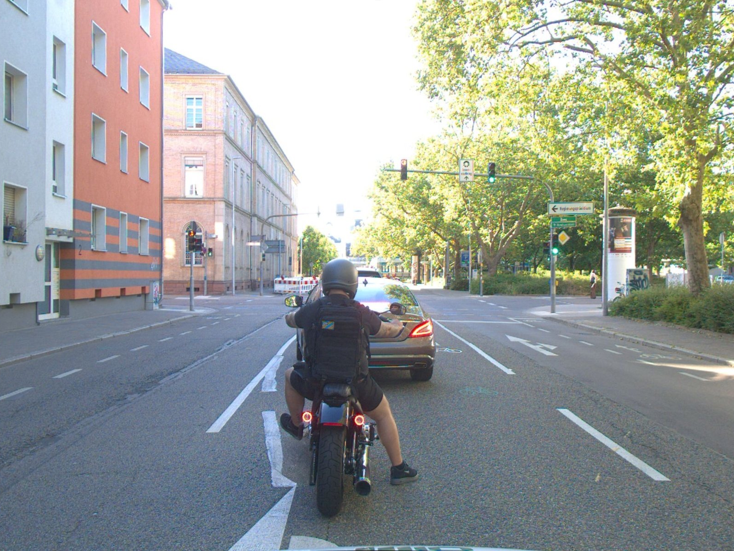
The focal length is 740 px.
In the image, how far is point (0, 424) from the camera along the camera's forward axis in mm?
7865

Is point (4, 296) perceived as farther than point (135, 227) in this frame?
No

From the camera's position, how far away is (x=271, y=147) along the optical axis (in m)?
71.2

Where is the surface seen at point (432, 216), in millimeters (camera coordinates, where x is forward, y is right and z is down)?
(69611, 6203, -5279)

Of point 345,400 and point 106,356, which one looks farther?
point 106,356

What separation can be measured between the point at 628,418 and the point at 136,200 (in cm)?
2309

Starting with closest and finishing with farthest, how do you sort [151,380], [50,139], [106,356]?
[151,380] → [106,356] → [50,139]

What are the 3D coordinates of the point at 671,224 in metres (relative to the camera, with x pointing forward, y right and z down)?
(26.39, 10.91, -1.74)

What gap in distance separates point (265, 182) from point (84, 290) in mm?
45764

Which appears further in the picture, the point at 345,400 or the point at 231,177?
the point at 231,177

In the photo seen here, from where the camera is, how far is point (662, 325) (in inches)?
829

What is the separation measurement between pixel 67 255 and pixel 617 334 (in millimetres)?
15889

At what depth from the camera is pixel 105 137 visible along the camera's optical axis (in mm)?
24522

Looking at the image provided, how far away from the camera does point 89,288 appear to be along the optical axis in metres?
23.1

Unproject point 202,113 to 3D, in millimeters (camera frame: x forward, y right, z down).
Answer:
(48286, -10675, -10035)

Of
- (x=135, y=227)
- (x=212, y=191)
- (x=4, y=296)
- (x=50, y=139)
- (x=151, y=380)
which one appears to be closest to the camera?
(x=151, y=380)

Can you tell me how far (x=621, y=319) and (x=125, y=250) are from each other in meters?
17.4

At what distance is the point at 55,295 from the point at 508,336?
1298 cm

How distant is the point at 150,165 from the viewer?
29630 millimetres

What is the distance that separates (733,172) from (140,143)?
20589mm

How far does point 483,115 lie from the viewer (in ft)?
77.3

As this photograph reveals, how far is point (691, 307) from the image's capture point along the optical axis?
1984 centimetres

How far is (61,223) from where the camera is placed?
21089mm
